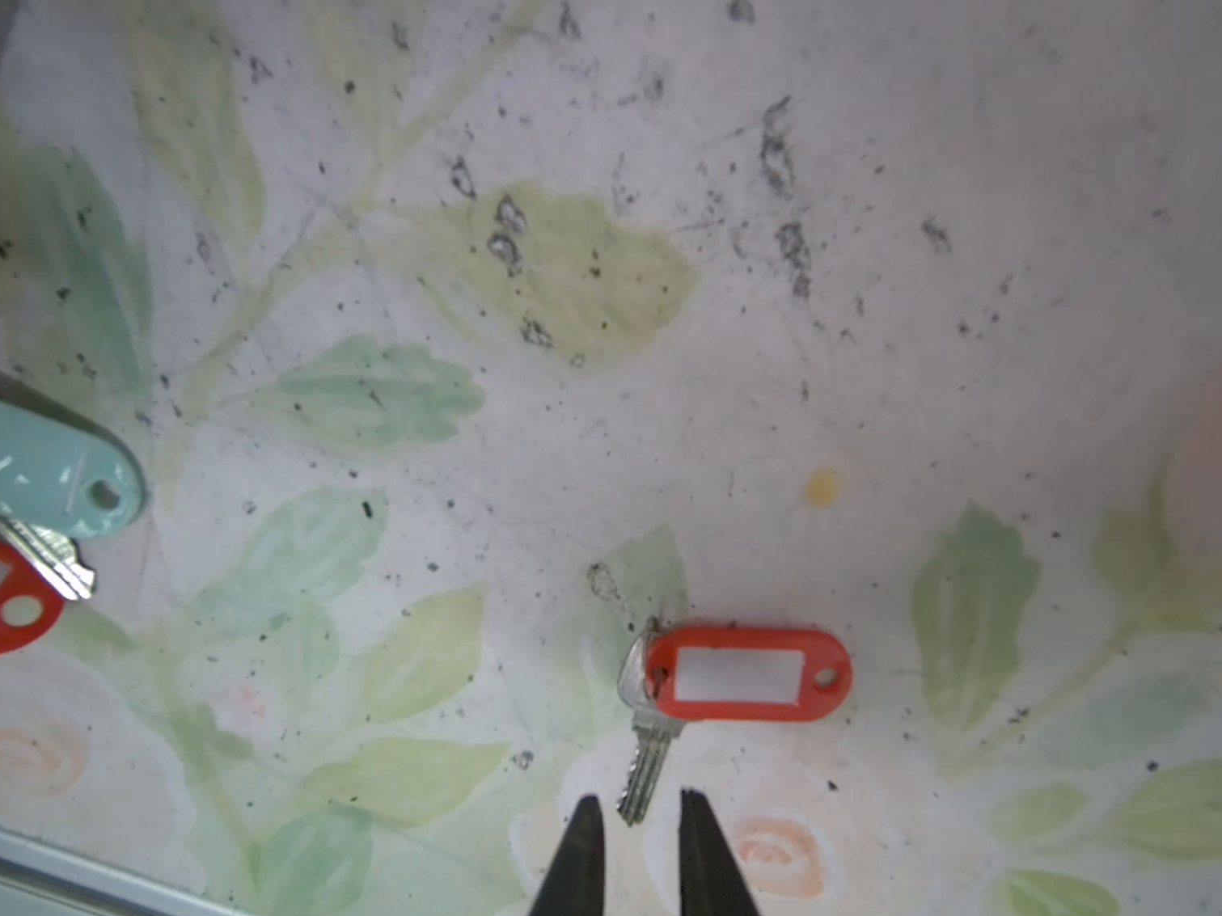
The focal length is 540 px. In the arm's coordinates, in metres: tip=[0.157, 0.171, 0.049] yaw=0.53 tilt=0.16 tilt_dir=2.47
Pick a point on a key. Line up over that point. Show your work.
Key: pixel (658, 729)
Where the gripper would land: (642, 691)
Gap right in the picture ≈ 0.004 m
Gap up in the picture ≈ -0.011 m
Picture right, in the arm's axes = (cos(yaw), sin(yaw)) = (cos(0.53), sin(0.53)) = (0.863, 0.506)
Picture up, in the arm's axes = (-sin(yaw), cos(yaw)) = (-0.506, 0.863)
Move = gap right * picture right + gap up * picture up = 0.004 * (0.863, 0.506) + (-0.011) * (-0.506, 0.863) = (0.009, -0.007) m
Target = tip + move = (0.157, 0.171) + (0.009, -0.007) = (0.166, 0.164) m
Distance to move = sqrt(0.009^2 + (-0.007)^2) = 0.011 m
Already lined up (within 0.02 m)? 0.011 < 0.02, so yes
